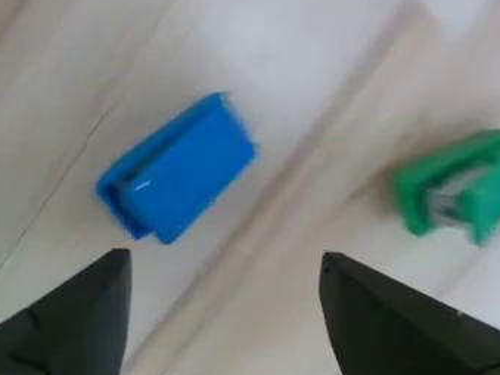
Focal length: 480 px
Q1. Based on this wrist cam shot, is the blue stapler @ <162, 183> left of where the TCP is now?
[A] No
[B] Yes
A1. [B]

